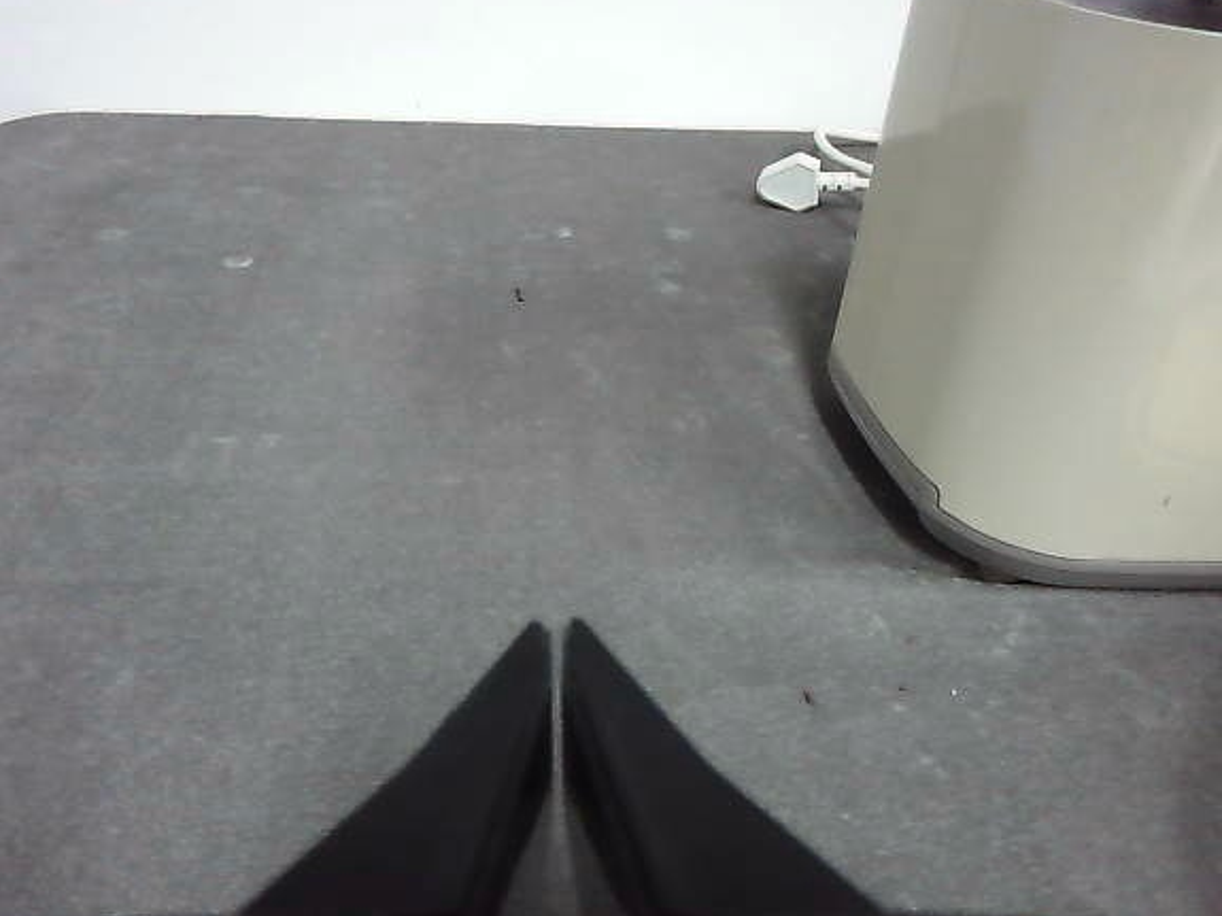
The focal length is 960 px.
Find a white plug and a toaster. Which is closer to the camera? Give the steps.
White plug: at (793, 181), depth ≈ 59.2 cm
Toaster: at (1025, 351), depth ≈ 27.1 cm
Compare the depths: 27.1 < 59.2
Answer: toaster
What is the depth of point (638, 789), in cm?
8.1
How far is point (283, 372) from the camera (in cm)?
40.9
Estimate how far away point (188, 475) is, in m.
0.346
